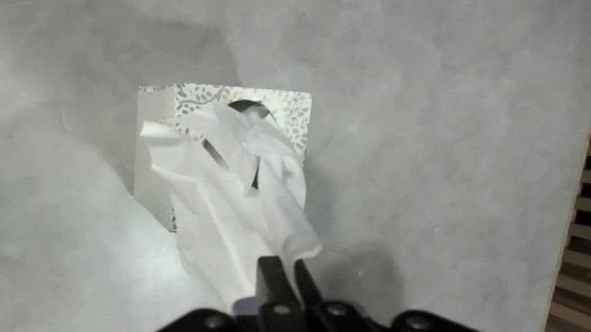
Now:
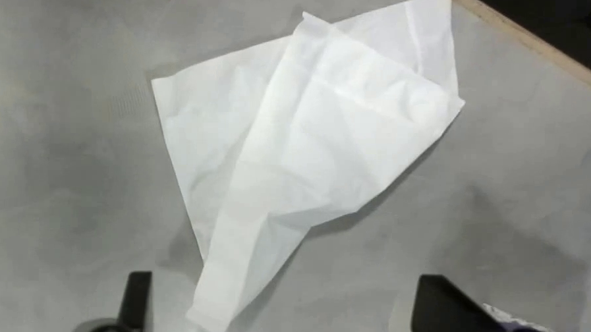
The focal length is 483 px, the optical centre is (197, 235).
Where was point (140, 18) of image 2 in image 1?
out of view
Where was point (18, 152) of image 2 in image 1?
out of view
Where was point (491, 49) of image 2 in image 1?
out of view
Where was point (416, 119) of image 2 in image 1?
out of view
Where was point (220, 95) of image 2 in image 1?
out of view
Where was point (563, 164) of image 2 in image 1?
out of view
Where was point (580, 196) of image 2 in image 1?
out of view
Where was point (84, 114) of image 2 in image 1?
out of view
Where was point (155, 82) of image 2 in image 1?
out of view
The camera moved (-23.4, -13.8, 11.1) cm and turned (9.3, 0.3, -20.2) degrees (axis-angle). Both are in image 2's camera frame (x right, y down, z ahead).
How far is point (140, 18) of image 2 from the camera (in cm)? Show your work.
Match in image 1: out of view, so can't triangulate
Estimated depth ≈ 26.8 cm
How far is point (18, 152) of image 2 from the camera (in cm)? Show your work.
Match in image 1: out of view, so can't triangulate
Estimated depth ≈ 26.7 cm
